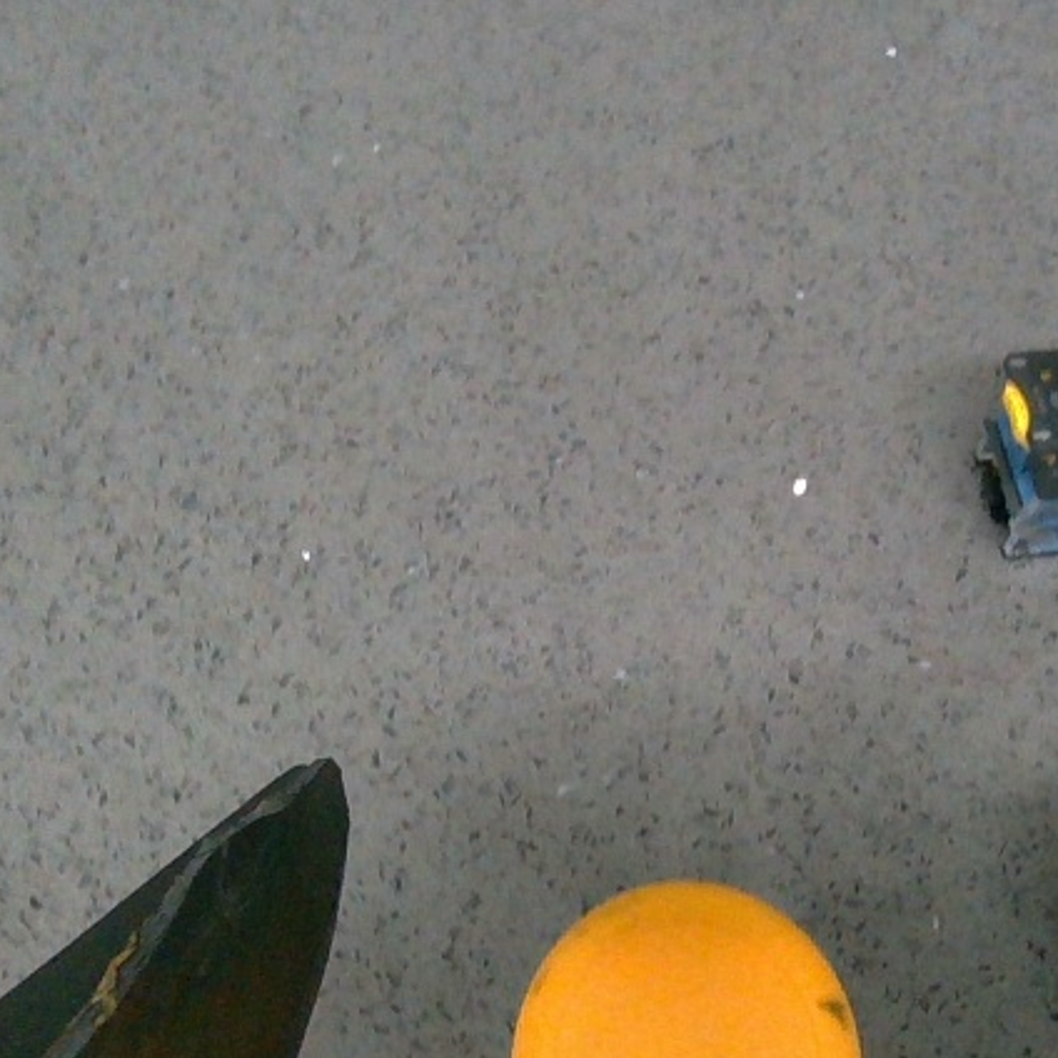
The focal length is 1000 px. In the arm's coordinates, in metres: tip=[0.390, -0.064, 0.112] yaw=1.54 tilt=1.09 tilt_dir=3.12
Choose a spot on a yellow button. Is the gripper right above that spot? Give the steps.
Yellow button: pixel (684, 1031)
Going straight down, the gripper lands at: (691, 965)
Error right in the picture ~ -0.004 m
Error up in the picture ~ -0.021 m
Picture right, in the arm's axes = (cos(yaw), sin(yaw)) = (cos(1.54), sin(1.54)) = (0.031, 1.000)
Picture up, in the arm's axes = (-sin(yaw), cos(yaw)) = (-1.000, 0.031)
Move = error right * picture right + error up * picture up = -0.004 * (0.031, 1.000) + (-0.021) * (-1.000, 0.031) = (0.021, -0.005) m
Target = tip + move = (0.390, -0.064) + (0.021, -0.005) = (0.411, -0.069) m
Length of the move = sqrt(0.021**2 + (-0.005)**2) = 0.022 m
Lined up (within 0.02 m)? 0.022 >= 0.02, so no
